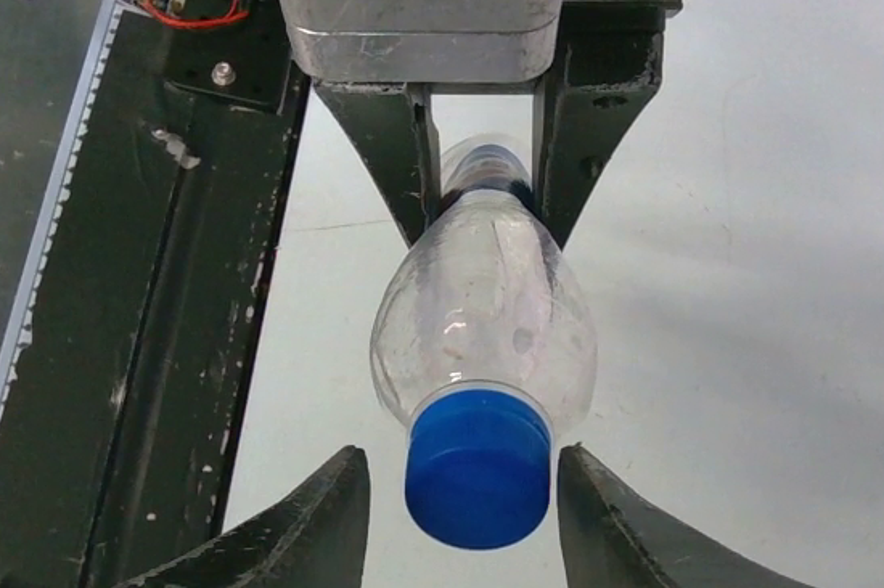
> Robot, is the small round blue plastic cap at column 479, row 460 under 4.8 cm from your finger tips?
Yes.
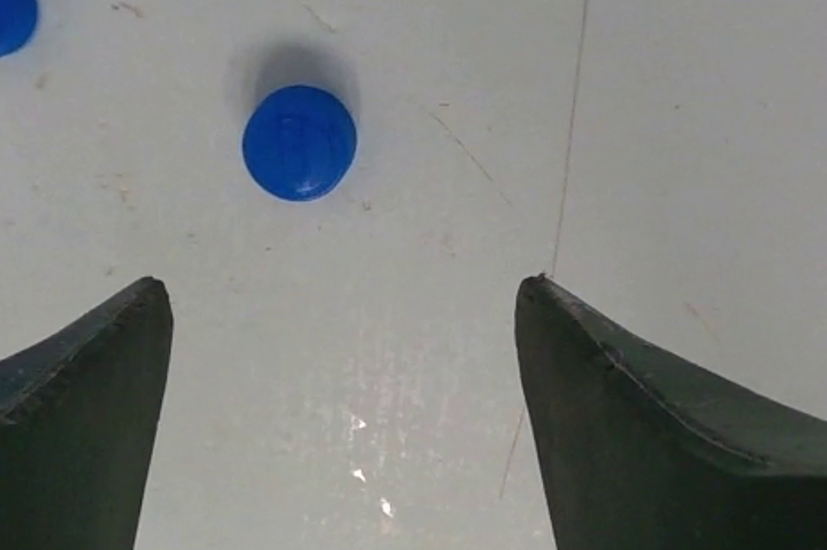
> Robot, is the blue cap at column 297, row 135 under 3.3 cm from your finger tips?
No.
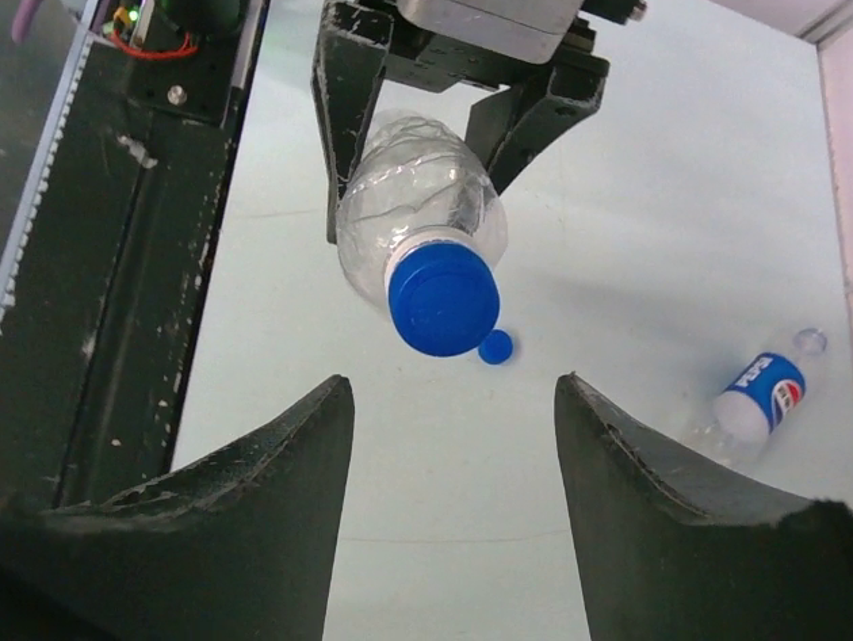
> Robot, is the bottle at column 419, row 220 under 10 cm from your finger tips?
Yes.
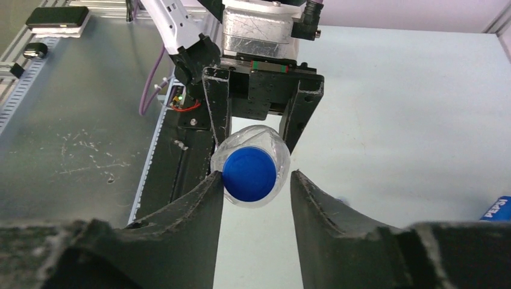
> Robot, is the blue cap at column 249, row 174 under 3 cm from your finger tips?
Yes.
